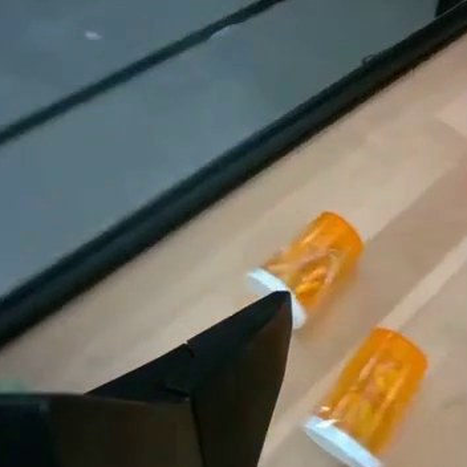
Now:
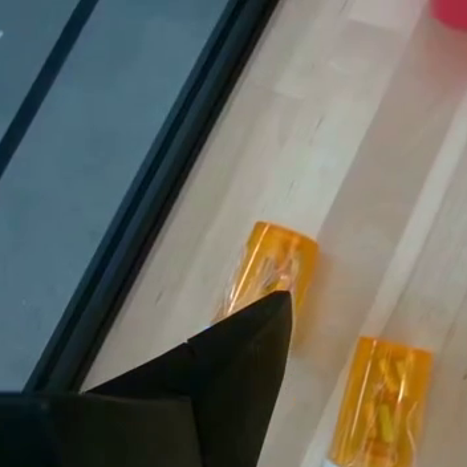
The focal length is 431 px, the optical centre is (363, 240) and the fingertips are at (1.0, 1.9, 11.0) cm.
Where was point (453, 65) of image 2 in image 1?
out of view
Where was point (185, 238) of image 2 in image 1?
[247, 208]
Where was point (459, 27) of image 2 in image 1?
out of view
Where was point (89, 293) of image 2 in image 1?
[142, 219]
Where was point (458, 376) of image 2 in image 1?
[440, 402]
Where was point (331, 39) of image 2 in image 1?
[417, 123]
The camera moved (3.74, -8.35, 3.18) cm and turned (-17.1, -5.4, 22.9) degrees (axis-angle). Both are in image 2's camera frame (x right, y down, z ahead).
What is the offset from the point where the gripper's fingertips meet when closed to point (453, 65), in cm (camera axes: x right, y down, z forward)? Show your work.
Same point in image 1: out of view, so can't triangulate
Estimated depth ≈ 27.3 cm
Right of the camera = (x − centre x) × depth / focal length = (453 − 363) × 27.3 / 431 = 5.7 cm
Down from the camera = (y − centre y) × depth / focal length = (65 − 240) × 27.3 / 431 = -11.1 cm
From the fingertips = (right, down, depth) − fingertips = (5.7, -11.1, 27.3) − (1.0, 1.9, 11.0) = (4.7, -13.0, 16.3) cm
Between the fingers? no
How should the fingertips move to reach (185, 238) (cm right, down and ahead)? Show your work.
Same point in image 1: (247, 208)
Lens distortion: small
Corrected for the turn = (247, 208) rotated by (17.1, 5.4, -22.9) degrees = (255, 120)
Disparity in y = 120 − 238 = -118 px
Pixels from centre = 120 − 240 = -120 px
Depth = (focal length × move down − pixels from centre × move ahead) / disparity = (431 × (-8.35) − (-120) × 3.18) / (-118) = (-3598.85 − (-381.6)) / (-118) = -3217.25 / (-118) = 27.3 cm
Right of the camera = (x − centre x) × depth / focal length = (185 − 363) × 27.3 / 431 = -11.3 cm
Down from the camera = (y − centre y) × depth / focal length = (238 − 240) × 27.3 / 431 = -0.1 cm
From the fingertips = (right, down, depth) − fingertips = (-11.3, -0.1, 27.3) − (1.0, 1.9, 11.0) = (-12.3, -2.0, 16.3) cm
Between the fingers? no
